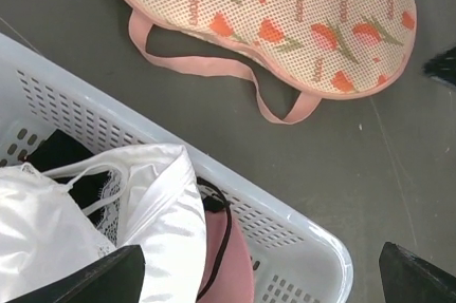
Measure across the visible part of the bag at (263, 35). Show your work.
True span: about 27.7 cm
Edges: (130, 35), (414, 35)
Span in pixels = 414 - 130 = 284 px
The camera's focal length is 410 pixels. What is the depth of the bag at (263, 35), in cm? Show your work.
Distance = focal length * true span / span in pixels = 410 * 27.7 / 284 = 40.0 cm
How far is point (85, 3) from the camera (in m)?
0.38
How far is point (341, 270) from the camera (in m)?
0.33
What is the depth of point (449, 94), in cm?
47.7
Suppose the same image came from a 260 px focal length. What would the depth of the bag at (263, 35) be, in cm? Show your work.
Distance = focal length * true span / span in pixels = 260 * 27.7 / 284 = 25.4 cm
